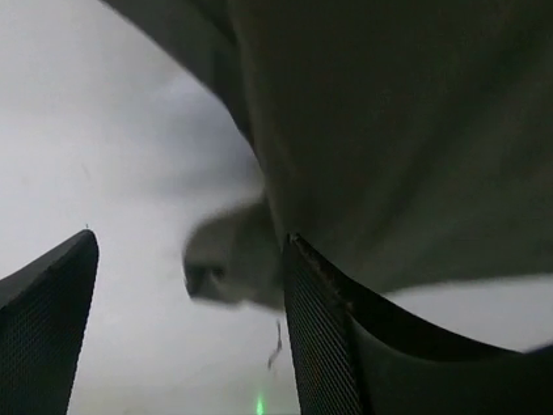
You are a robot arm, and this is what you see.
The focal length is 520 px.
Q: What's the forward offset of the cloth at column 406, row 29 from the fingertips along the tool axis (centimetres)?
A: 4.3 cm
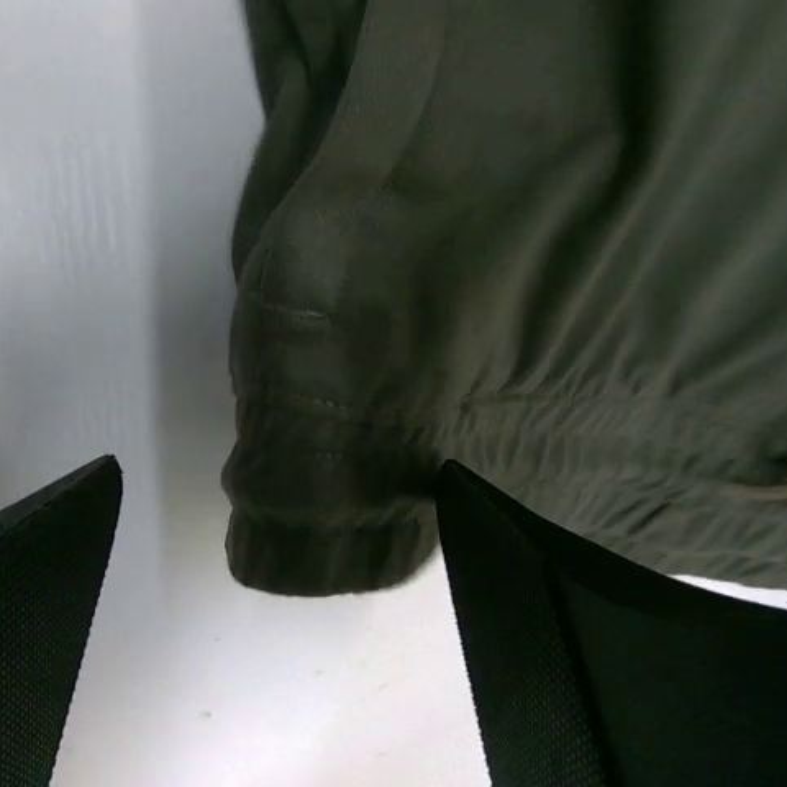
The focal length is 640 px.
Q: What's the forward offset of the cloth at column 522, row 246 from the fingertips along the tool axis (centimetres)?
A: 3.9 cm
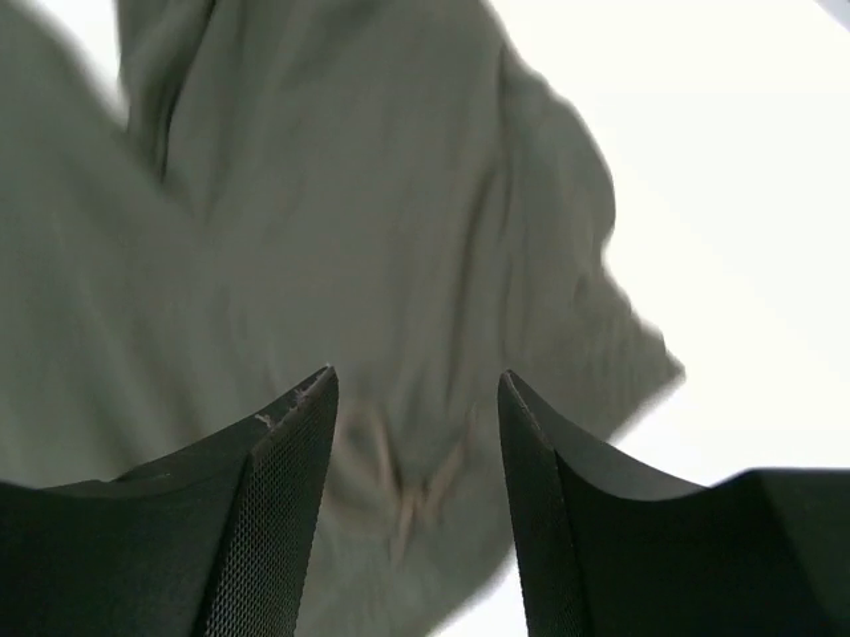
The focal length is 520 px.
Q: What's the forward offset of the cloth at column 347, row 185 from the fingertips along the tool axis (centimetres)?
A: 17.9 cm
